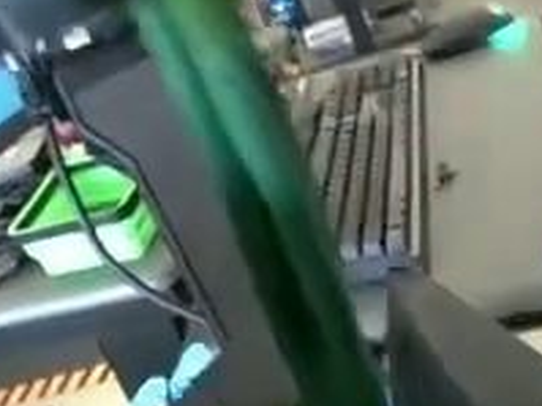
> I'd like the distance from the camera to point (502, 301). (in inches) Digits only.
25.2
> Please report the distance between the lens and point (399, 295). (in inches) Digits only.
3.9
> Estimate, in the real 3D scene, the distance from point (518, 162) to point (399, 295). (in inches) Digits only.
28.7
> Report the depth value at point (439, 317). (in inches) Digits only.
3.6
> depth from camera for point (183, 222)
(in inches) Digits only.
18.4
